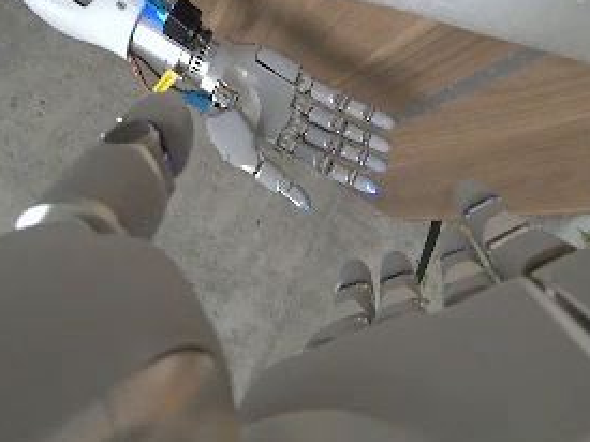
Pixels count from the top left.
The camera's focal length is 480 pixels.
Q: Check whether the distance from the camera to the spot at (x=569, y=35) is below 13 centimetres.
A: no
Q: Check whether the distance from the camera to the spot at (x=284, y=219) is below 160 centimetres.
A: yes
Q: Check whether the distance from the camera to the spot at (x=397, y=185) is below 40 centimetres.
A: no
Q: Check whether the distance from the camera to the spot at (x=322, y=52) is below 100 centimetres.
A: yes
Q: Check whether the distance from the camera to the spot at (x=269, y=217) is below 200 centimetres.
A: yes
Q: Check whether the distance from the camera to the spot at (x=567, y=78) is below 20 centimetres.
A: no
